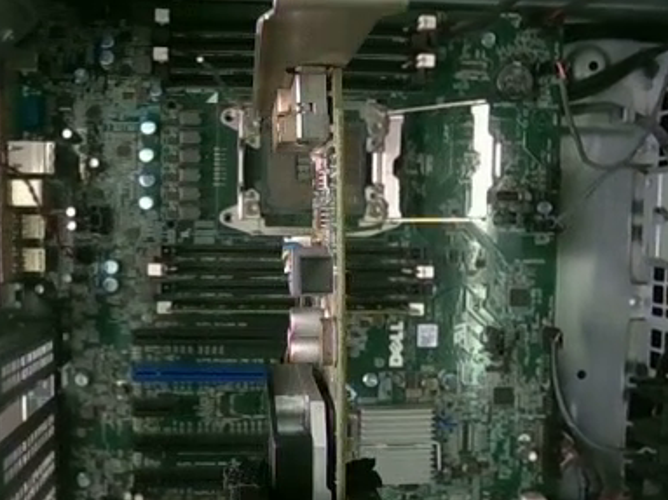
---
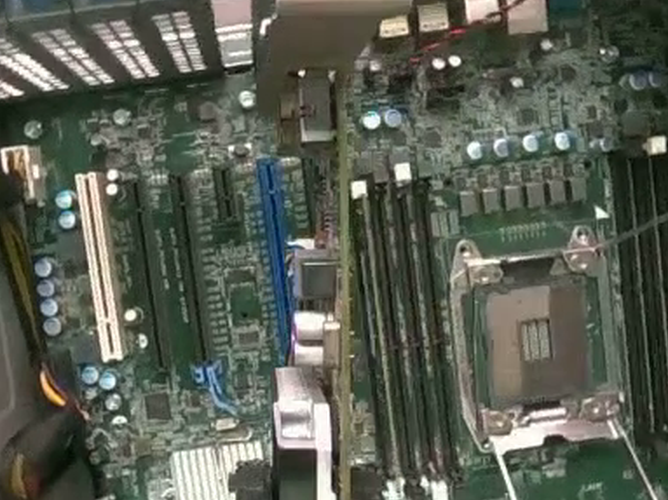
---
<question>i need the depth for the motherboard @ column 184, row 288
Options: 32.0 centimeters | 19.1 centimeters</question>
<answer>32.0 centimeters</answer>
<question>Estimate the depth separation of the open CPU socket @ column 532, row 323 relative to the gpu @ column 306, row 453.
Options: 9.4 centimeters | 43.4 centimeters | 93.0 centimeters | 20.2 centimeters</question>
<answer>20.2 centimeters</answer>
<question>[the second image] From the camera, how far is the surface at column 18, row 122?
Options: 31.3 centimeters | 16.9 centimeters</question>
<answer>31.3 centimeters</answer>
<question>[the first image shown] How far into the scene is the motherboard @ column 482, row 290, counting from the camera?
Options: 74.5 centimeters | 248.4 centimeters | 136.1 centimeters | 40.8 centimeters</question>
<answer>40.8 centimeters</answer>
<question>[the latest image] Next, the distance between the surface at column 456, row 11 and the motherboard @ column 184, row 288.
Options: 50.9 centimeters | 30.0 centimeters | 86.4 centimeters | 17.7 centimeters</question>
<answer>17.7 centimeters</answer>
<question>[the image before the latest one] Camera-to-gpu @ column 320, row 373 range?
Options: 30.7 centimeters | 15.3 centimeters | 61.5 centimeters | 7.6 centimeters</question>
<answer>15.3 centimeters</answer>
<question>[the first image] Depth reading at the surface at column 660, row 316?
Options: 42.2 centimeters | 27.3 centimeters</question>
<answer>42.2 centimeters</answer>
